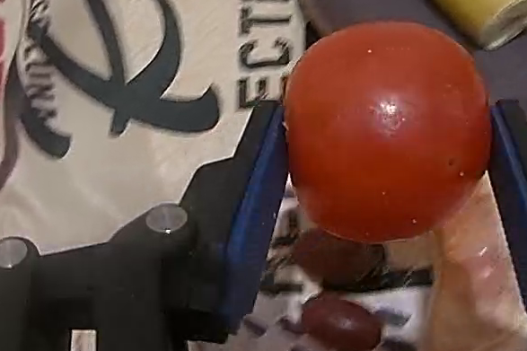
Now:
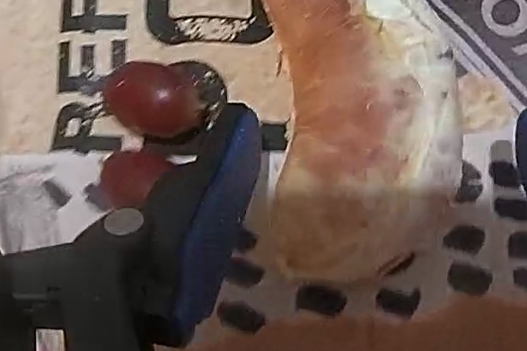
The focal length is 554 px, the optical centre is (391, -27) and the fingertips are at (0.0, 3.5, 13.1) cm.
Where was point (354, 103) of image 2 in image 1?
[486, 254]
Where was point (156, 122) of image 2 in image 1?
[340, 274]
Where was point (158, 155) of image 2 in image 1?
[341, 297]
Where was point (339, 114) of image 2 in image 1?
[476, 261]
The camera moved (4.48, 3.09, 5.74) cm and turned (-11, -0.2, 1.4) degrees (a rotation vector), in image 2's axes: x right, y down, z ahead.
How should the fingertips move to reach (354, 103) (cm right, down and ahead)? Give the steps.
In image 1: (486, 254)
Lens distortion: too large to triangulate
Depth by eye ≈ 13.2 cm
Right of the camera = (x - centre x) * depth / focal length = (354 - 391) * 13.2 / 554 = -0.9 cm
Down from the camera = (y - centre y) * depth / focal length = (103 - (-27)) * 13.2 / 554 = 3.1 cm
Offset = (right, down, depth) - fingertips = (-0.9, 3.1, 13.2) - (0.0, 3.5, 13.1) = (-0.9, -0.4, 0.1) cm
Between the fingers? yes
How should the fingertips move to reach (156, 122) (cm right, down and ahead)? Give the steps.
In image 1: (340, 274)
Lens distortion: too large to triangulate
Depth by eye ≈ 12.7 cm
Right of the camera ≈ -5.9 cm
Down from the camera ≈ 3.8 cm
Offset = (right, down, depth) - fingertips = (-5.9, 3.8, 12.7) - (0.0, 3.5, 13.1) = (-5.9, 0.3, -0.4) cm
Between the fingers? no
